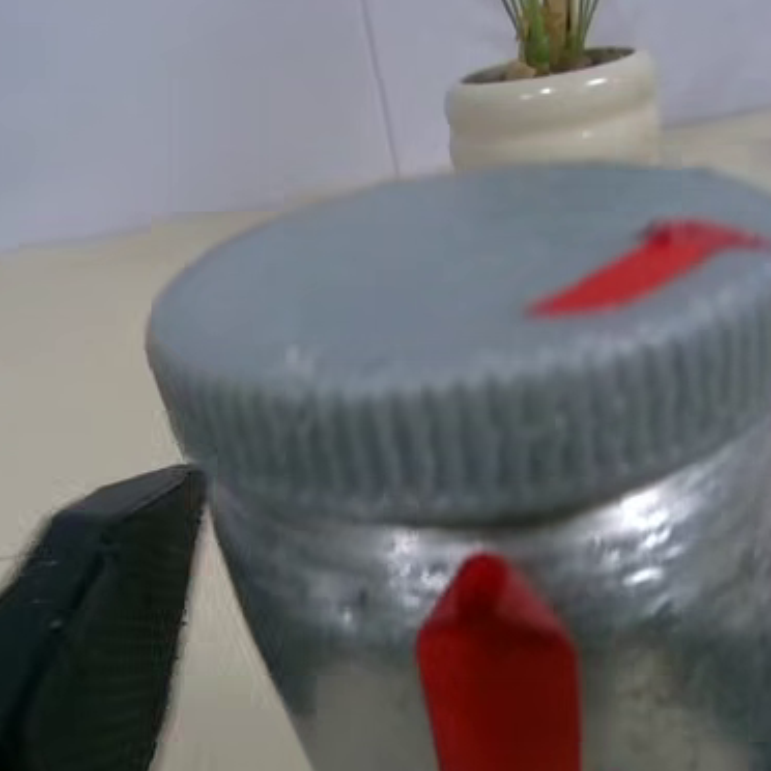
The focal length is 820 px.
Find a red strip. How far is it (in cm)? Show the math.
Position in the image: (680, 245)
Edges: (530, 308), (733, 229)
Span in the image = sqrt((733 - 530)^2 + (308 - 229)^2) = 218 px
Real span: about 1.5 cm
Distance from the camera = focal length * real span / span in the image = 820 * 1.5 / 218 = 5.6 cm
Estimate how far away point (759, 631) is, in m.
0.068
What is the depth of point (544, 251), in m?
0.068
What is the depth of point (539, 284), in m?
0.063
